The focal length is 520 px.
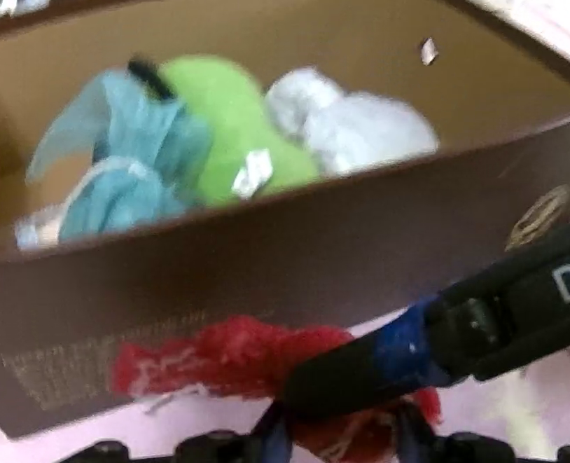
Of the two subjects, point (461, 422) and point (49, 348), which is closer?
point (49, 348)

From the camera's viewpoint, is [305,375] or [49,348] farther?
[49,348]

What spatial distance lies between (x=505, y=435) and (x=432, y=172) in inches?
4.95

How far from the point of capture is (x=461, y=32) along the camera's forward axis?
0.324m

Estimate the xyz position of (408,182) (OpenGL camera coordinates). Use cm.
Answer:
(4.0, 1.6, -16.7)

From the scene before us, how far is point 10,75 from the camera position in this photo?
28.2cm

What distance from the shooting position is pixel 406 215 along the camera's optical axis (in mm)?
184

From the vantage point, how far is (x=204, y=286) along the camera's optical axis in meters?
0.166

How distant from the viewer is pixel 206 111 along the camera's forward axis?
0.828 ft

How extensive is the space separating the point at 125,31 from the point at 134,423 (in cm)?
22.8

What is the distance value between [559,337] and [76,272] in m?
0.122

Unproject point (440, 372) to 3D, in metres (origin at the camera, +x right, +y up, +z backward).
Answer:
(0.034, -0.031, -0.107)

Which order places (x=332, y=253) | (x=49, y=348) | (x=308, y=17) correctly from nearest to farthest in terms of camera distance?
(x=49, y=348) → (x=332, y=253) → (x=308, y=17)

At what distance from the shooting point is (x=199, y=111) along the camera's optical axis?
0.253 m

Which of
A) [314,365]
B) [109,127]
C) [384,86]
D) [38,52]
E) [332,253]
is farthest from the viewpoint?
[384,86]

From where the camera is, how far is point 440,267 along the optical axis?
9.20 inches

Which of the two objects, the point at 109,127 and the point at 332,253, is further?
the point at 109,127

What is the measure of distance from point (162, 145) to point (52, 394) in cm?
11.0

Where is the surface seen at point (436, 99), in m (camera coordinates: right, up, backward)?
(0.110, 0.100, -0.369)

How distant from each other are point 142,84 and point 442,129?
8.75 inches

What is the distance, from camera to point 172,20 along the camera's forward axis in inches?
12.14

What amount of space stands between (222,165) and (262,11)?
0.150m

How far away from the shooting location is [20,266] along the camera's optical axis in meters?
0.131
